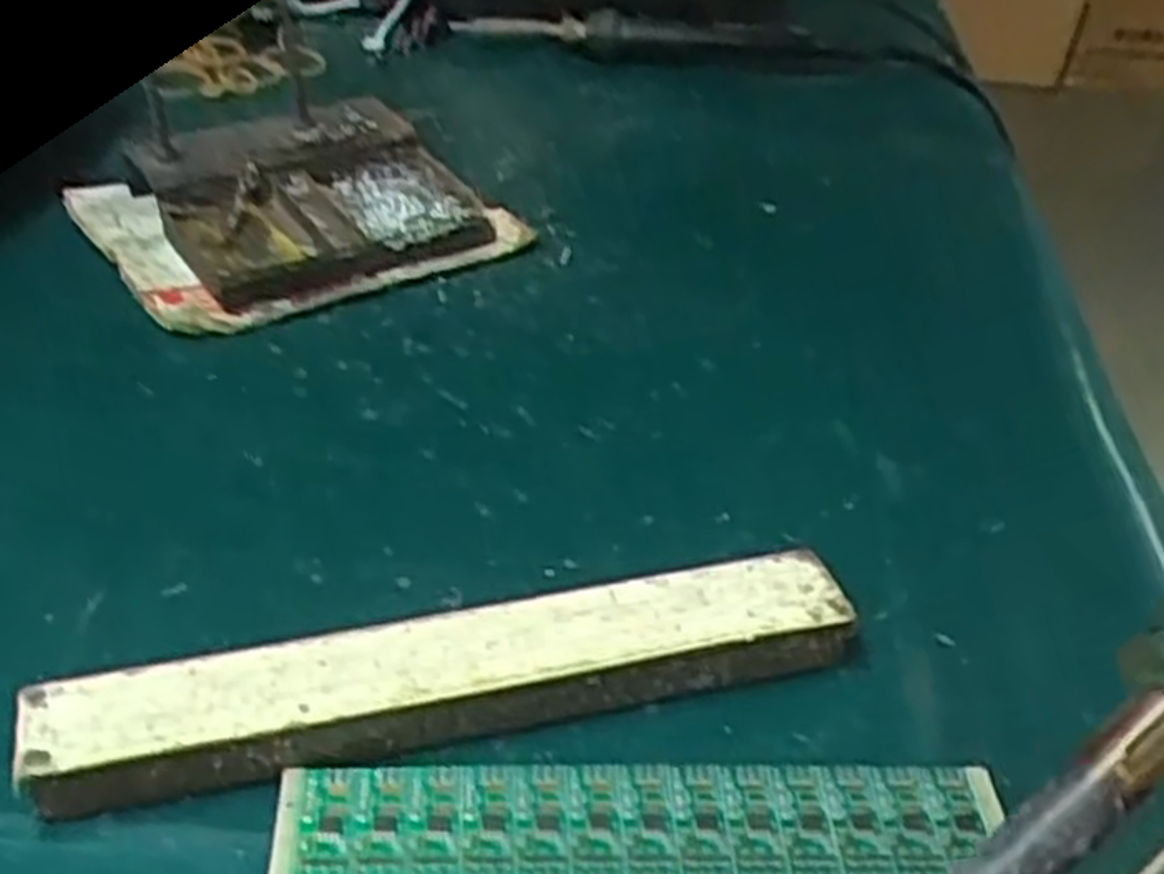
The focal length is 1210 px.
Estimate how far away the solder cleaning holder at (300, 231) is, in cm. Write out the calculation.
Edge pixels: (62, 194), (534, 237)
Actual span ≈ 18.8 cm
Span in pixels = sqrt((534 - 62)^2 + (237 - 194)^2) = 474 px
Distance from the camera = focal length * actual span / span in pixels = 1210 * 18.8 / 474 = 48.0 cm
